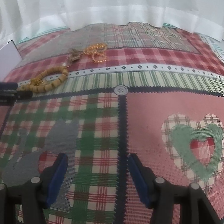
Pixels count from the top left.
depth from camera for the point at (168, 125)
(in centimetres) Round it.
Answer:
It's roughly 17 cm from the lens.
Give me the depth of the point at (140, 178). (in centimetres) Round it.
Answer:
I'd estimate 8 cm.
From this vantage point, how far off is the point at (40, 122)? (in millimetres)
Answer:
The depth is 195 mm.
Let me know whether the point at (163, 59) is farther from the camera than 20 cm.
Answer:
Yes
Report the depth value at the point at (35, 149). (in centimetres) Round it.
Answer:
17 cm or so.
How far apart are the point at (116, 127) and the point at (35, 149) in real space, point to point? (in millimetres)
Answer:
Approximately 132 mm.
